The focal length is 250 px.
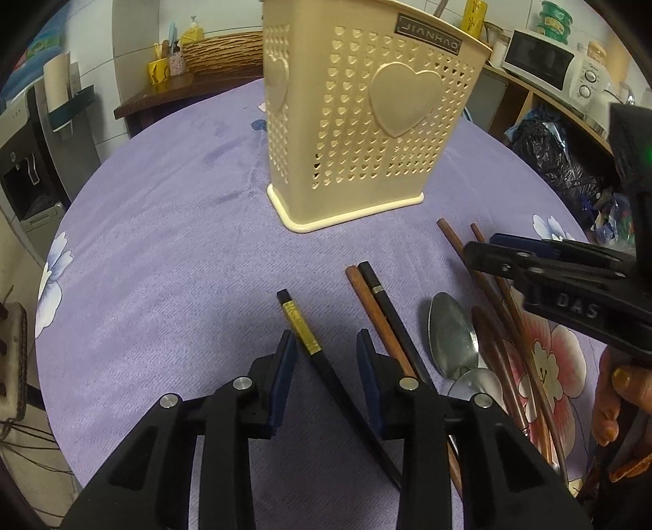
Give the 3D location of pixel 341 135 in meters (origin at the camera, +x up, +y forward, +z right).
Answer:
(0.075, 0.121, 0.008)

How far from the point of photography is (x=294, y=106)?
100 millimetres

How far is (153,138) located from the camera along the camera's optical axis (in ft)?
0.81

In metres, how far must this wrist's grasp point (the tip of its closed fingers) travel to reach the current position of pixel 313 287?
0.03

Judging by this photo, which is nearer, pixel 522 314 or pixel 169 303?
pixel 169 303

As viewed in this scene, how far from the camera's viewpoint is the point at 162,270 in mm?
140

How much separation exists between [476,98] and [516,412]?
1.35 meters

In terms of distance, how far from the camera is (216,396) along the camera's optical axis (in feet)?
0.22

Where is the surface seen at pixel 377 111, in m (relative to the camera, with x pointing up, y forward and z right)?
(0.088, 0.113, 0.027)

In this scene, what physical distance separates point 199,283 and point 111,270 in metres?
0.08

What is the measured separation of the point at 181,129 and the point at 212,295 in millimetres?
278

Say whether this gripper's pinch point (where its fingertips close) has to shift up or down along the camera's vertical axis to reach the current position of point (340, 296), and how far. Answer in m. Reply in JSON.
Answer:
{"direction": "up", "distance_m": 0.021}

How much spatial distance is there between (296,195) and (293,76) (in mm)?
76

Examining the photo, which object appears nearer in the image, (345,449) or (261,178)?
(345,449)

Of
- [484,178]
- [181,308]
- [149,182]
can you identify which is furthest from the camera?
[484,178]

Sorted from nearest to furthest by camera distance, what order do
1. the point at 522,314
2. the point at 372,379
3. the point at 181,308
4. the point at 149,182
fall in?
the point at 372,379 → the point at 181,308 → the point at 522,314 → the point at 149,182

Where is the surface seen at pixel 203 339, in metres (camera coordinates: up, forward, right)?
(-0.036, 0.121, -0.067)

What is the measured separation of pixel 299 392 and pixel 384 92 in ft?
0.53

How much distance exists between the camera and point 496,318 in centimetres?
15.0

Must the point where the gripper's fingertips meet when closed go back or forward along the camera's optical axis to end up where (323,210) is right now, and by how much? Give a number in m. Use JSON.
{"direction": "forward", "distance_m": 0.037}

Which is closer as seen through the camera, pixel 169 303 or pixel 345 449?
pixel 345 449

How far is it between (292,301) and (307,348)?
2.9cm

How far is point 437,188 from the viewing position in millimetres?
230

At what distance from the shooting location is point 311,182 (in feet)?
0.47

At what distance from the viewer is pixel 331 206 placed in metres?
0.17

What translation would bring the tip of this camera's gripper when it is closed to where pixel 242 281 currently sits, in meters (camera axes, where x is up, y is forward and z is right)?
(0.030, 0.014, -0.050)

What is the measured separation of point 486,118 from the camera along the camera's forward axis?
0.82 meters
